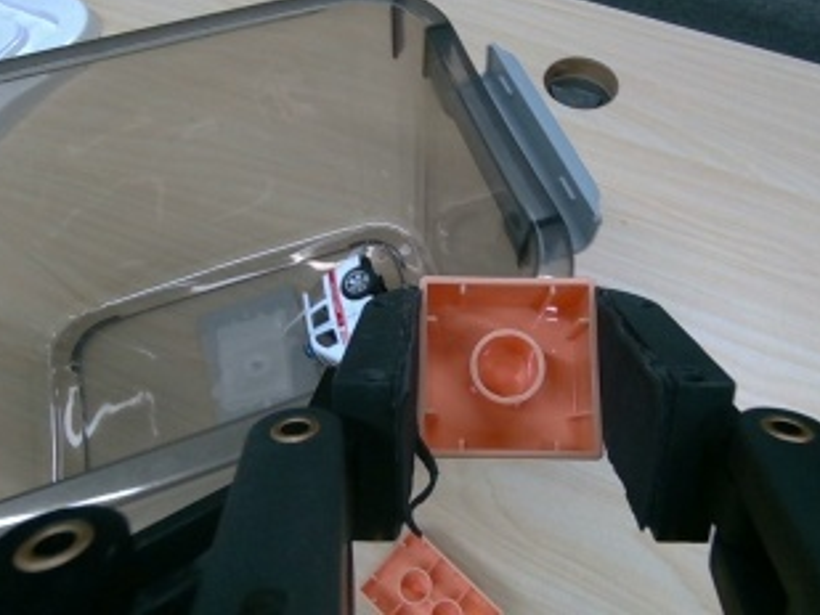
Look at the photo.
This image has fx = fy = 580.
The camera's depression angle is 63 deg.
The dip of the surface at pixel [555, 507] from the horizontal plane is 0 deg.
